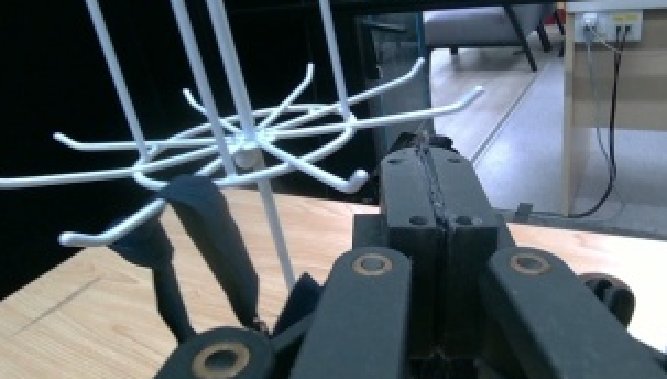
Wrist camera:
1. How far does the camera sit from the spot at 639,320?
33.5 cm
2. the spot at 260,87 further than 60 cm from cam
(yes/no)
yes
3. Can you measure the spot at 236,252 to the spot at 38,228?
111.0 cm
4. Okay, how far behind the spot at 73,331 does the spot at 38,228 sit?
64.8 cm
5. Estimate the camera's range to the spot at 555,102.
247.3 cm
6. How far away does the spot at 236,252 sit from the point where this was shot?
17.8 cm
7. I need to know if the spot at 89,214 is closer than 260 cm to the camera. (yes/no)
yes
